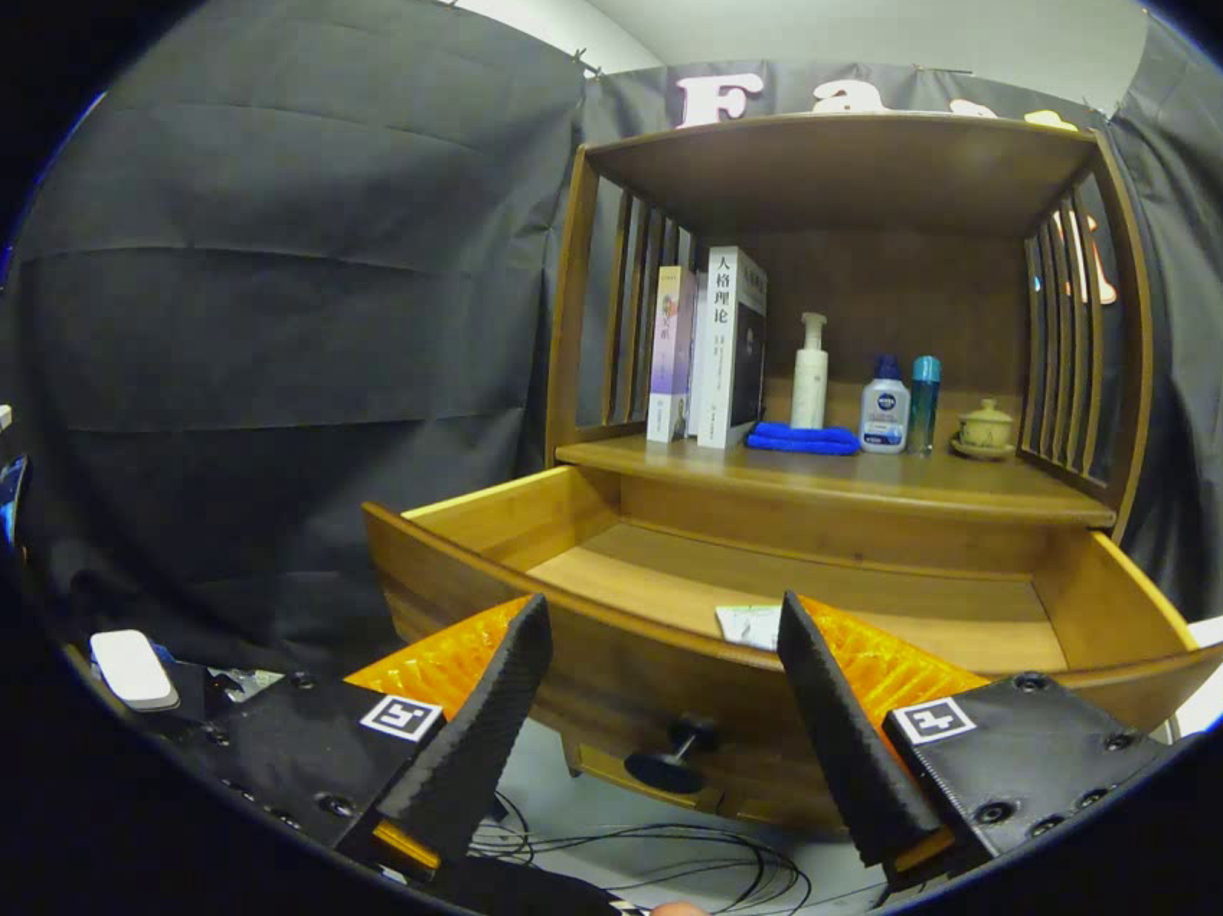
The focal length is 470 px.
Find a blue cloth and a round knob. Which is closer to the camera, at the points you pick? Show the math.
Blue cloth: pixel (823, 442), depth ≈ 53.5 cm
Round knob: pixel (696, 733), depth ≈ 17.1 cm
Comparison: 17.1 < 53.5
Answer: round knob
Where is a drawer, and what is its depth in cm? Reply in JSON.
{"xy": [1016, 596], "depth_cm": 33.7}
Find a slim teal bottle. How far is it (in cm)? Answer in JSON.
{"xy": [926, 373], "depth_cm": 53.7}
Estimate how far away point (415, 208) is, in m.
0.816
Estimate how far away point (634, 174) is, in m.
0.506
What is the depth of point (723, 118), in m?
1.153
